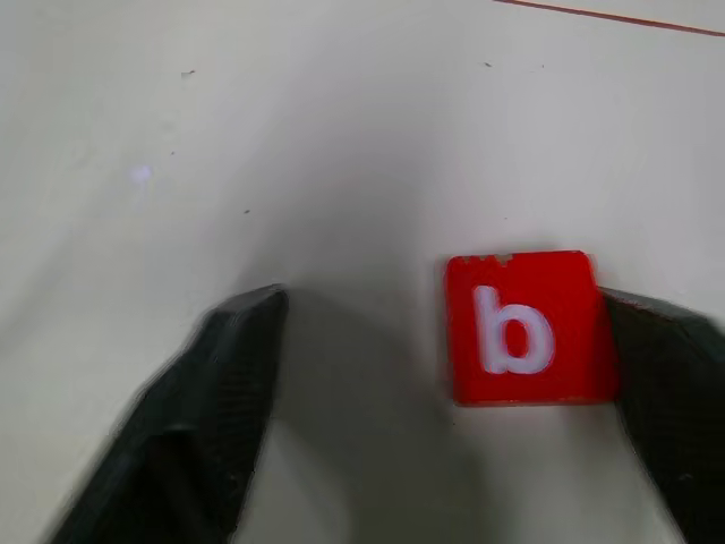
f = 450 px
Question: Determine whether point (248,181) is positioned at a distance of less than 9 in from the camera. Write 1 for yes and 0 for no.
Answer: 1

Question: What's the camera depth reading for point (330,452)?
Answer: 3.7 in

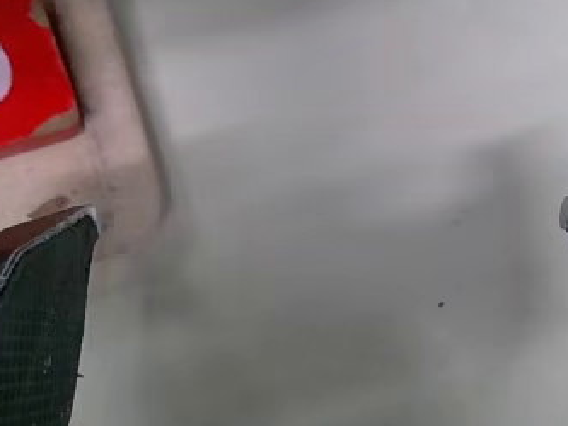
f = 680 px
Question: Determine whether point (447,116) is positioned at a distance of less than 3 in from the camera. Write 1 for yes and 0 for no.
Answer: 0

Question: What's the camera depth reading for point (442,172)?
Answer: 5.8 in

